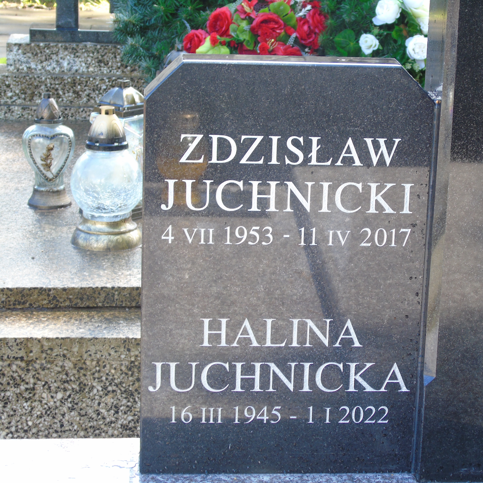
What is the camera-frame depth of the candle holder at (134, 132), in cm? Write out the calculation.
Opposite edges: (134, 87), (132, 217)
Actual span parallel to the image plane ≈ 27.7 cm
Apparent span = sqrt((134 - 132)^2 + (217 - 87)^2) = 130 px
Focal length ≈ 1530 px
Depth = focal length * actual span / apparent span = 1530 * 27.7 / 130 = 326.0 cm
